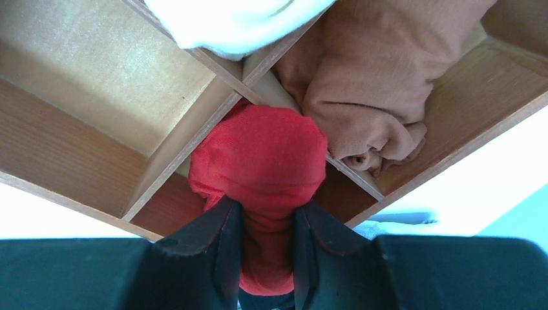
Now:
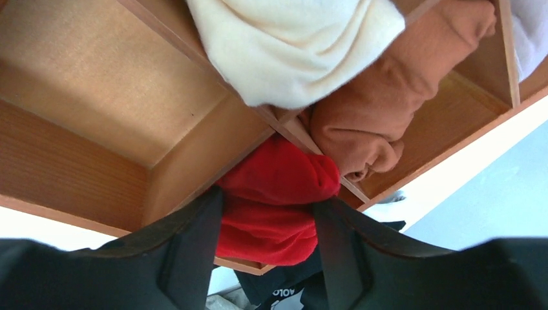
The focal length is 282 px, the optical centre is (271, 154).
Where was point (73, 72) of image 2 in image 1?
[64, 51]
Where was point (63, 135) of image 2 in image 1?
[60, 117]
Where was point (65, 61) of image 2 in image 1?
[55, 40]
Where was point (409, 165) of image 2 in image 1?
[433, 154]
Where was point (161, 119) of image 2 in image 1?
[153, 102]
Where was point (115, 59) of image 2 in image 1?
[99, 37]
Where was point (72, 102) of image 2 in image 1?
[67, 83]
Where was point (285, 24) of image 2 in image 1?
out of view
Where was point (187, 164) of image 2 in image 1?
[170, 146]
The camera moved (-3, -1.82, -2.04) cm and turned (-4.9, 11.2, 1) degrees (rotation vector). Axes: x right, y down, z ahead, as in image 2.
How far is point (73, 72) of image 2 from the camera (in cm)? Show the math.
Same point in image 1: (64, 51)
Lens distortion: small
Without the rotation = (64, 51) rotated by (4.9, -11.2, -1) degrees = (-51, 4)
Disparity in x = -51 - 73 = -124 px
Pixels from centre = -51 - 271 = -322 px
Depth = (focal length × move right - pixels from centre × move ahead) / disparity = (282 × (-3) - (-322) × (-2.04)) / (-124) = (-846 - 656.88) / (-124) = -1502.88 / (-124) = 12.1 cm
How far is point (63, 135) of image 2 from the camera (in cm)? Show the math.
Same point in image 1: (60, 117)
Lens distortion: small
Without the rotation = (60, 117) rotated by (4.9, -11.2, -1) degrees = (-48, 87)
Disparity in x = -48 - 63 = -111 px
Pixels from centre = -48 - 271 = -319 px
Depth = (focal length × move right - pixels from centre × move ahead) / disparity = (282 × (-3) - (-319) × (-2.04)) / (-111) = (-846 - 650.76) / (-111) = -1496.76 / (-111) = 13.5 cm
